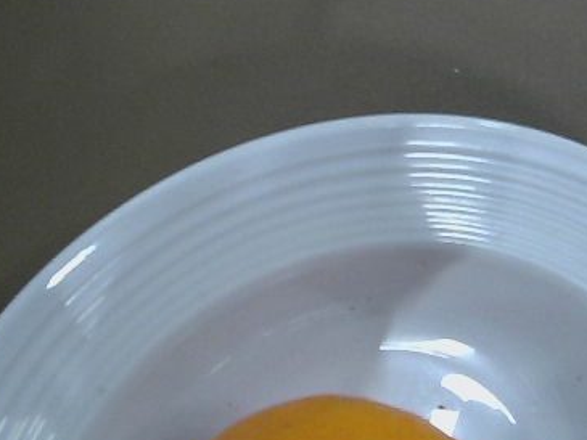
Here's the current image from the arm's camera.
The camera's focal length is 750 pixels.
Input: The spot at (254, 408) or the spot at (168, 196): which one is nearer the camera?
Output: The spot at (168, 196).
